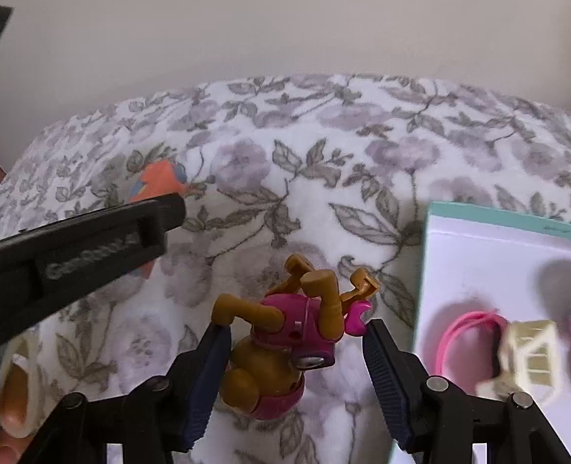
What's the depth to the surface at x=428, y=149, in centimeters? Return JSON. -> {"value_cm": 25.9}
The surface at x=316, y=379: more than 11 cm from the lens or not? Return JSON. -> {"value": true}
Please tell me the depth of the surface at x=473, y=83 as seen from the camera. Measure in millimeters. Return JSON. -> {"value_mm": 309}
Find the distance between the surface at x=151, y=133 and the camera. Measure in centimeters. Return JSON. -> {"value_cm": 38.2}
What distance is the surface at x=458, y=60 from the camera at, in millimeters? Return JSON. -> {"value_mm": 298}
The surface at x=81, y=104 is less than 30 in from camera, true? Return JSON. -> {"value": true}
